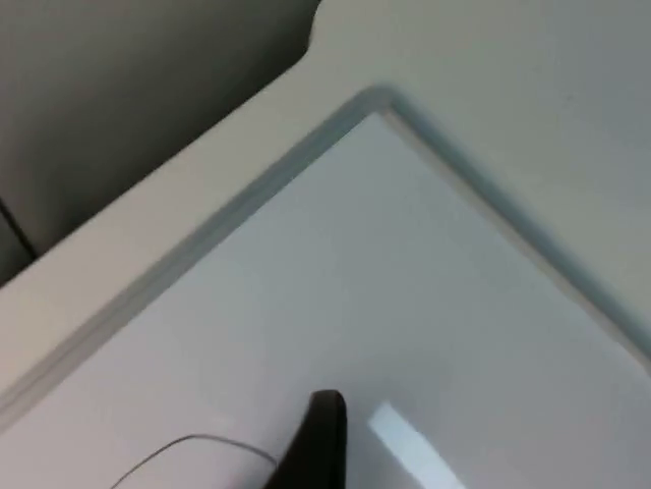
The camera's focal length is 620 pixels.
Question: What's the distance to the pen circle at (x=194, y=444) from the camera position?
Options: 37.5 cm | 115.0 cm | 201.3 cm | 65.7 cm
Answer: 37.5 cm

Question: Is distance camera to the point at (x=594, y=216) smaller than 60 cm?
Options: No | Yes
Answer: Yes

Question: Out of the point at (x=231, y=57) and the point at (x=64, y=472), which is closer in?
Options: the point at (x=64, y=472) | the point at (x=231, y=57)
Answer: the point at (x=64, y=472)

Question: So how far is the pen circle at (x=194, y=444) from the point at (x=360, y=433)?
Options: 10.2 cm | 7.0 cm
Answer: 10.2 cm

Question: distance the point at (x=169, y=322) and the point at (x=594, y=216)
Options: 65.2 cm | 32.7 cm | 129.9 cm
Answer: 32.7 cm

